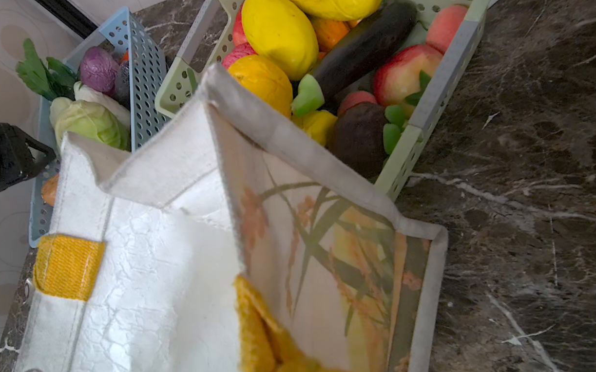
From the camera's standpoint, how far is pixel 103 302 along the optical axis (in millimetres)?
194

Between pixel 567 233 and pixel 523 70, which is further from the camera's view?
pixel 523 70

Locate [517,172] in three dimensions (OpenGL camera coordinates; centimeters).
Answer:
(17.7, 0.8, -28.9)

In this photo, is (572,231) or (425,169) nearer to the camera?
(572,231)

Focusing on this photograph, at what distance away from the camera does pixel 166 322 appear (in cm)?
20.4

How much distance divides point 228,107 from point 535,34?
13.00 inches

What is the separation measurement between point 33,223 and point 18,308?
19.0cm

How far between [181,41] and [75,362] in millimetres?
484

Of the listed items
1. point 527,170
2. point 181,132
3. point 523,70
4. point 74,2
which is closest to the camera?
point 181,132

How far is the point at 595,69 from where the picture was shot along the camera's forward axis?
0.295 meters

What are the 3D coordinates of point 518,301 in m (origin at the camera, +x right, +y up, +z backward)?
(0.165, -0.083, -0.255)

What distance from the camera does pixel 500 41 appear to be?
0.334 m

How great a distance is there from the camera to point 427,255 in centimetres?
27.9

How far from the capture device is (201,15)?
0.405 meters

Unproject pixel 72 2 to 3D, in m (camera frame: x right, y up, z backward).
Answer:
(-0.462, 0.347, -0.670)

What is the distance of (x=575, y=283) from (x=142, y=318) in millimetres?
304

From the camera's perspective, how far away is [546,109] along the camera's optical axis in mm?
298

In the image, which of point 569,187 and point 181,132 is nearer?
point 181,132

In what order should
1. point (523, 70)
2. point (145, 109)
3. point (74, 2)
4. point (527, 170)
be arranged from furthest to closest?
point (74, 2) > point (145, 109) > point (523, 70) > point (527, 170)

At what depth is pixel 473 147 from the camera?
309 mm

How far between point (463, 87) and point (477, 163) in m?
0.073

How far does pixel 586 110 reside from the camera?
0.941 ft

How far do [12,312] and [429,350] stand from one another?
0.702 metres
